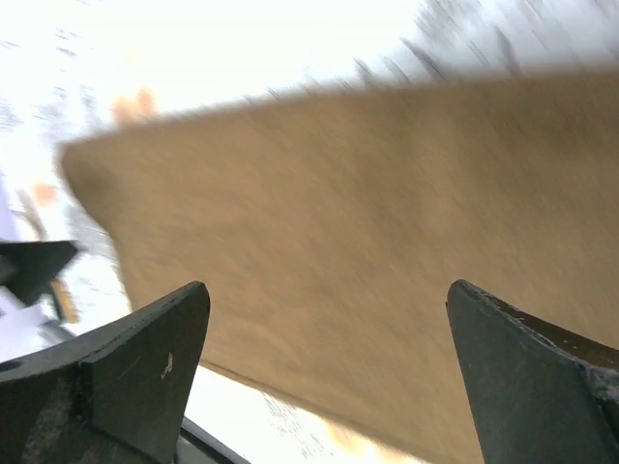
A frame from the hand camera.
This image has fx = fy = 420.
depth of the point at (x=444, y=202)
20.9 centimeters
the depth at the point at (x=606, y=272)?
17.1 centimeters
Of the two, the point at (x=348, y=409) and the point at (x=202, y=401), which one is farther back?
the point at (x=202, y=401)
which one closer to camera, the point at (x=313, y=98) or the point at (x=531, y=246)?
the point at (x=531, y=246)
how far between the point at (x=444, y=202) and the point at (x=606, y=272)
7.7 centimeters
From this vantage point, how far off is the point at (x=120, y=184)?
42.3 centimeters
